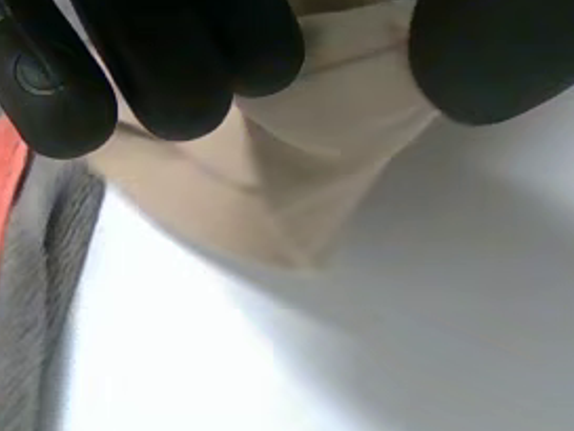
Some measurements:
need distance the surface at x=19, y=265 to the surface at x=85, y=175
Answer in inches.
Around 2.1 inches, point to point.
need distance the surface at x=158, y=310 to the surface at x=175, y=240
Answer in inches.
Around 1.1 inches, point to point.
need distance the surface at x=497, y=364 to the surface at x=406, y=280
Answer in inches.
Around 1.5 inches, point to point.
How far does the surface at x=549, y=242 lie from the point of view of this shot? Answer in inches.
Roughly 9.2 inches.
Is the surface at x=497, y=364 or the surface at x=175, y=240 the nearer one?
That would be the surface at x=497, y=364.
closer to camera: the surface at x=406, y=280 or the surface at x=85, y=175?
The surface at x=406, y=280 sits closer.
Checking: how far is the surface at x=158, y=310 from my camera right now? Answer in inches.
Close to 12.0 inches.
